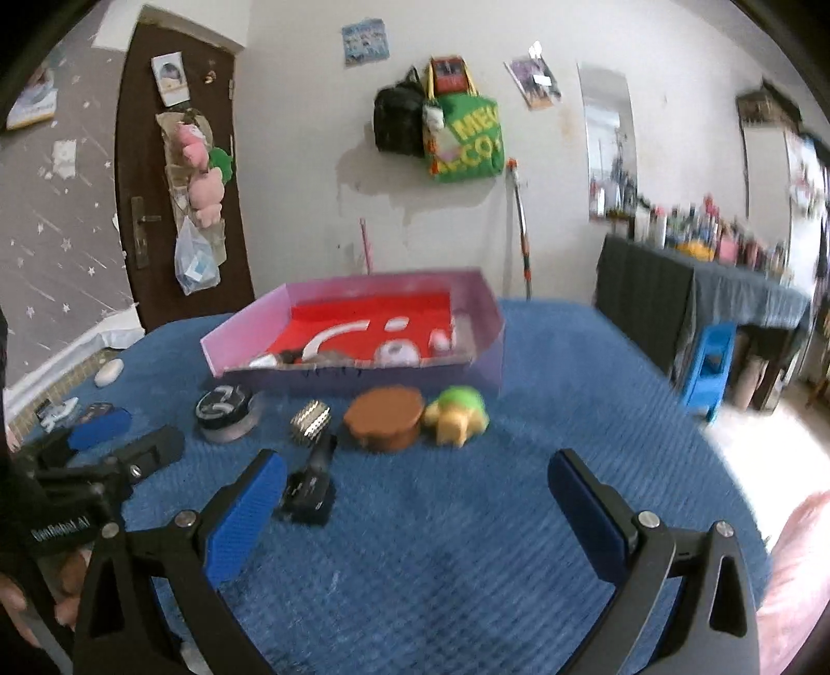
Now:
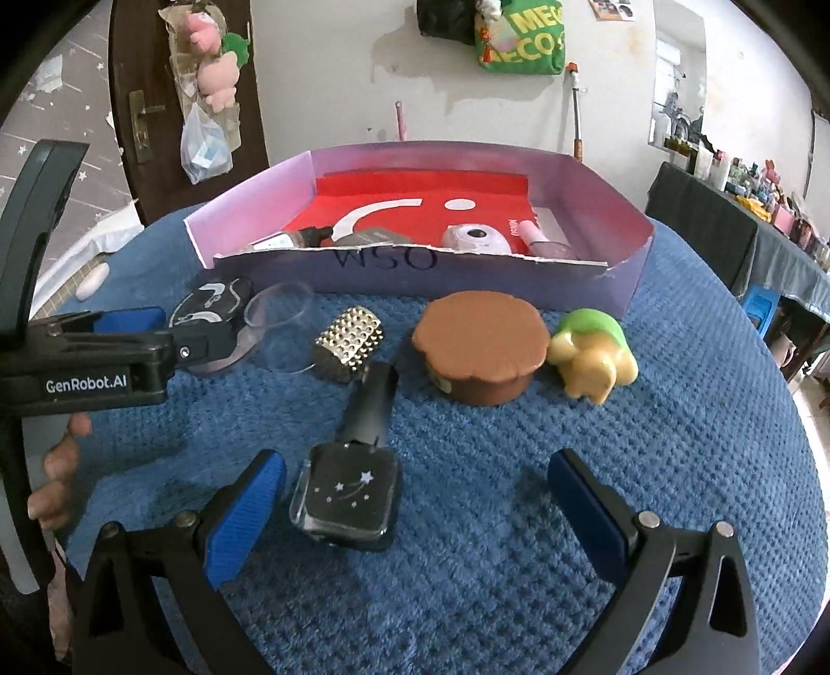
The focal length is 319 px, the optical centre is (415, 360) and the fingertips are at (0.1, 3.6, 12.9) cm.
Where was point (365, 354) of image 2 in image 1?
[319, 428]
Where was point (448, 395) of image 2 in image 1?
[366, 447]
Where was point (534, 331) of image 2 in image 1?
[413, 406]
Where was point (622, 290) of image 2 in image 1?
[491, 371]
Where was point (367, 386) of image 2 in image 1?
[318, 443]
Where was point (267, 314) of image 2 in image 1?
[261, 407]
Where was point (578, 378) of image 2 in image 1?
[440, 431]
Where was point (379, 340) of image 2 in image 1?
[328, 420]
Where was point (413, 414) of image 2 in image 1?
[345, 458]
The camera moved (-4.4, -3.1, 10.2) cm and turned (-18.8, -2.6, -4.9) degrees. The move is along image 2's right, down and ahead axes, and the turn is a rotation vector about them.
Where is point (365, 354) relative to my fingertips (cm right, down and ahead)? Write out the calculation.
In image 1: (319, 428)
Lens distortion: too large to triangulate
Depth by eye ≈ 14.8 cm
Right of the camera = (x − centre x) × depth ÷ focal length = (365 − 415) × 14.8 ÷ 319 = -2.3 cm
Down from the camera = (y − centre y) × depth ÷ focal length = (354 − 360) × 14.8 ÷ 319 = -0.3 cm
Offset = (right, down, depth) − fingertips = (-2.3, -0.3, 14.8) − (0.1, 3.6, 12.9) = (-2.4, -3.9, 1.9) cm
Between the fingers? no
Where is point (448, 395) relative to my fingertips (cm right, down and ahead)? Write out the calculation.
In image 1: (366, 447)
Lens distortion: small
Without the rotation = (366, 447) rotated by (18.8, 2.6, 4.9) degrees = (380, 336)
Disparity in x = 380 − 448 = -68 px
Pixels from centre = 380 − 415 = -35 px
Depth = (focal length × move right − pixels from centre × move ahead) ÷ disparity = (319 × (-4.4) − (-35) × 10.2) ÷ (-68) = (-1403.6 − (-357)) ÷ (-68) = -1046.6 ÷ (-68) = 15.4 cm
Right of the camera = (x − centre x) × depth ÷ focal length = (448 − 415) × 15.4 ÷ 319 = 1.6 cm
Down from the camera = (y − centre y) × depth ÷ focal length = (395 − 360) × 15.4 ÷ 319 = 1.7 cm
Offset = (right, down, depth) − fingertips = (1.6, 1.7, 15.4) − (0.1, 3.6, 12.9) = (1.5, -1.9, 2.5) cm
Between the fingers? no
